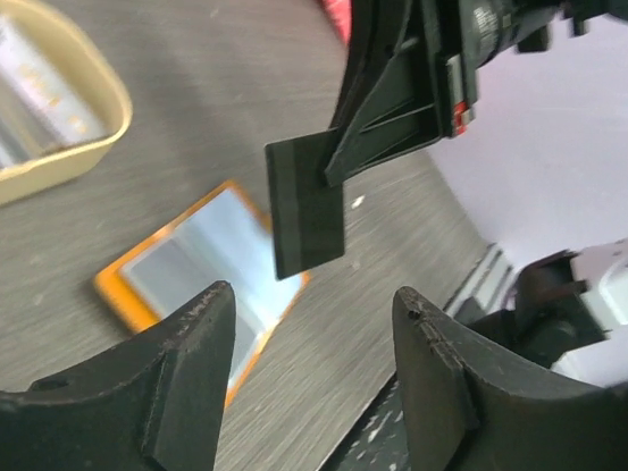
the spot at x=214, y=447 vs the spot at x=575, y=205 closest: The spot at x=214, y=447.
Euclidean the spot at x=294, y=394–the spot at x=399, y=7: 25 cm.
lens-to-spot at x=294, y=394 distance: 34 cm.
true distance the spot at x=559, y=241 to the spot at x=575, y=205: 6 cm.
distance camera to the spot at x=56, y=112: 26 cm.
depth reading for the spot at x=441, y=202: 69 cm.
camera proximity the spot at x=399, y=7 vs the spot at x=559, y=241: The spot at x=399, y=7.
